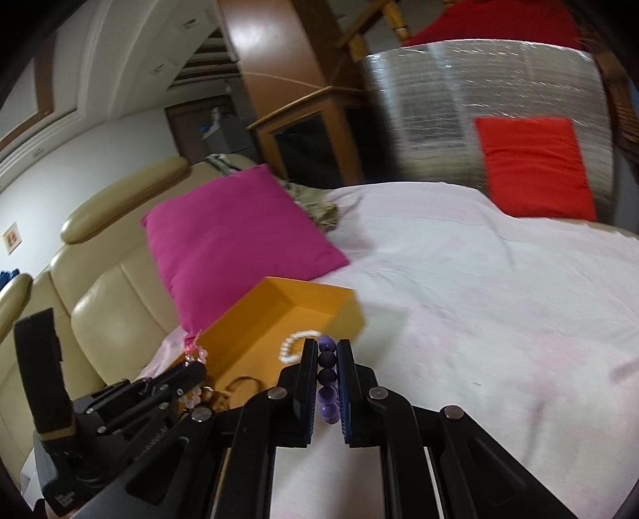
### In terms of depth, which comes first from the camera: the spot at pixel (301, 117) or the spot at pixel (185, 213)?
the spot at pixel (185, 213)

### By what amount is the spot at pixel (352, 85) deeper than the spot at pixel (328, 345)?
62.2 centimetres

### Distance of the spot at pixel (306, 191) from the lens?
85.5 centimetres

### From where this photo was taken, how far away is the spot at pixel (483, 298)?
30.4 centimetres

### What is the depth value of the spot at pixel (306, 104)?
72.8 centimetres

